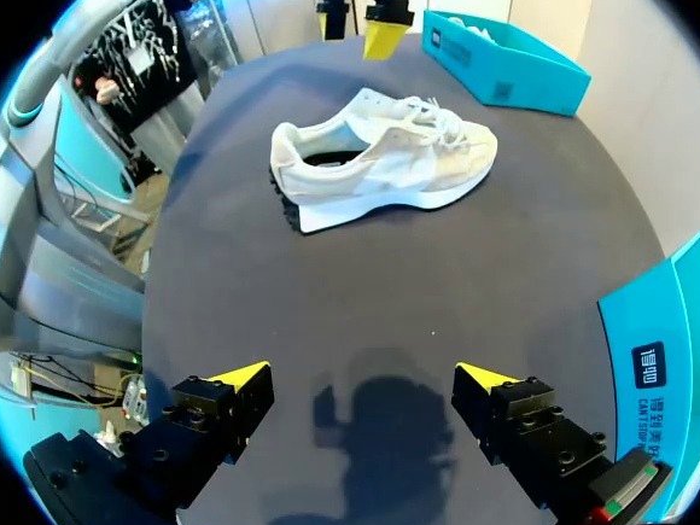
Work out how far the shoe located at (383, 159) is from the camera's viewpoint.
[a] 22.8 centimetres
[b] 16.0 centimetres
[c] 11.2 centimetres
[a]
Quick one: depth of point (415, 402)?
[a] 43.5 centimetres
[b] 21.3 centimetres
[b]
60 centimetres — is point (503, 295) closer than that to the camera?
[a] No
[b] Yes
[b]
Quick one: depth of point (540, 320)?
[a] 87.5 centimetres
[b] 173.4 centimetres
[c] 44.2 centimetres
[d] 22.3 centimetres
[d]
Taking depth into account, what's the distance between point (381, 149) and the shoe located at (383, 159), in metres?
0.013 metres.
